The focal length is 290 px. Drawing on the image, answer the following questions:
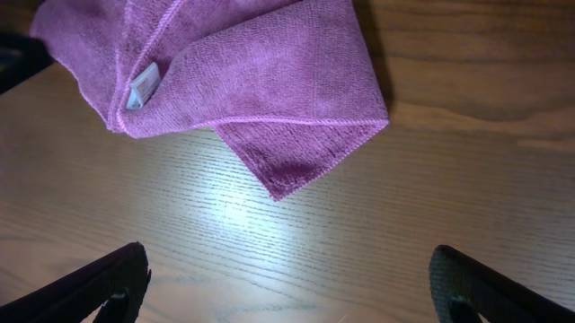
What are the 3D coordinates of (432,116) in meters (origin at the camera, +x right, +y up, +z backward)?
(0.103, 0.031, -0.202)

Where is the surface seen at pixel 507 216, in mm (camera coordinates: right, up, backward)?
(165, -42, -214)

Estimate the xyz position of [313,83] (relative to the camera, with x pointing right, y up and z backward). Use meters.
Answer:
(0.017, 0.047, -0.178)

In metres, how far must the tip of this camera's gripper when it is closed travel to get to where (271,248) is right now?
0.175

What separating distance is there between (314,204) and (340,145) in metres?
0.055

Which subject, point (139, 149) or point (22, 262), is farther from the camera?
point (22, 262)

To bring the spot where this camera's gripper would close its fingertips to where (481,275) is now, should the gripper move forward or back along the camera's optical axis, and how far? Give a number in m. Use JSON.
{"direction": "back", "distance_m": 0.023}

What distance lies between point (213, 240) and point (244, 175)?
7.7 centimetres

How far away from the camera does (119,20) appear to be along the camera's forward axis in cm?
21.1

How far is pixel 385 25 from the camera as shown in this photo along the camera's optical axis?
0.190m

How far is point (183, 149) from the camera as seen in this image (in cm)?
24.8

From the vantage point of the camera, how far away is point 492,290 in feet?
0.215

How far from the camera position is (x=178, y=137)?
0.805 ft

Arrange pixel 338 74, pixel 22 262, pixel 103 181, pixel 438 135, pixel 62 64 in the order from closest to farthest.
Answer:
1. pixel 338 74
2. pixel 438 135
3. pixel 62 64
4. pixel 103 181
5. pixel 22 262

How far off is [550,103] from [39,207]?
1.490 feet

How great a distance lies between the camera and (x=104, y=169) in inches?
10.66

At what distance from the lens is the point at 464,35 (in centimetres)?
18.3

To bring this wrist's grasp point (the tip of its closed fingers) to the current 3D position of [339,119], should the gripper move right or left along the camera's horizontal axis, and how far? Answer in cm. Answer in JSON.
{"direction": "right", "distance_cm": 3.5}

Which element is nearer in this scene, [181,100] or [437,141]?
[181,100]

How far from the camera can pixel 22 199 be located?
0.304 meters

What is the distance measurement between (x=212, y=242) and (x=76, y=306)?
216 millimetres

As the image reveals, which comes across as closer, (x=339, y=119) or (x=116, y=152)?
(x=339, y=119)

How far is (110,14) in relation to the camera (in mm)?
213

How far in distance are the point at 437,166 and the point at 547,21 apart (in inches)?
4.18

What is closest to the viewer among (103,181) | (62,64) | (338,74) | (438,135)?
(338,74)

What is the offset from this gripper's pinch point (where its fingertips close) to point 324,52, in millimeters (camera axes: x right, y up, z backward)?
(24, 98, -76)

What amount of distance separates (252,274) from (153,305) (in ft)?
0.428
